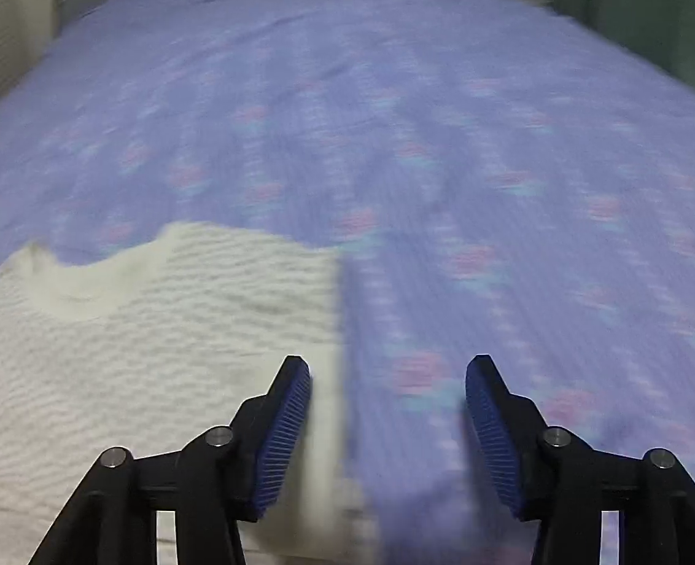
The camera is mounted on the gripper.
**Which sits further from the lens, point [370, 230] or the shirt @ [137, 362]?**
point [370, 230]

**Measure the straight-line distance from the shirt @ [137, 362] to point [384, 466]. I need it in mm. Digits only.**
118

**Checking: how far is point [666, 37] from my camera right now (mm)? Digits only.**
756

